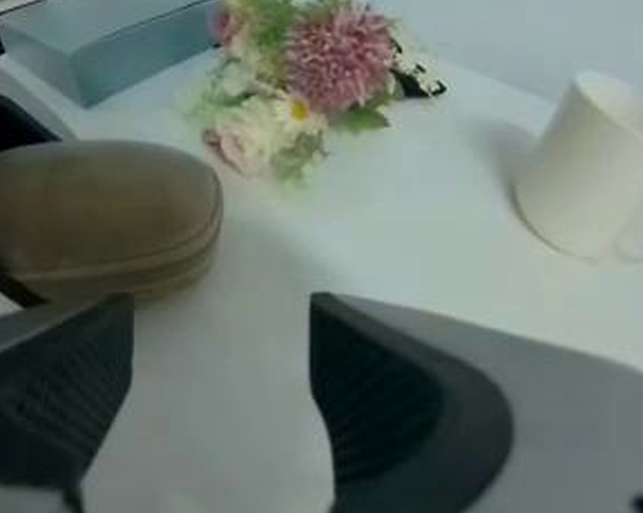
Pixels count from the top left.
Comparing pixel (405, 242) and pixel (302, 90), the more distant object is pixel (405, 242).
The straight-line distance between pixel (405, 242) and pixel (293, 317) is 89 mm.
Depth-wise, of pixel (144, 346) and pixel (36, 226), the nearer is pixel (36, 226).
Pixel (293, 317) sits 184 mm from the camera.
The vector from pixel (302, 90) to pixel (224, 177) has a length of 80 mm.
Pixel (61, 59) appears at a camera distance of 192 mm.
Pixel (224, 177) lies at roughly 218 mm from the camera.
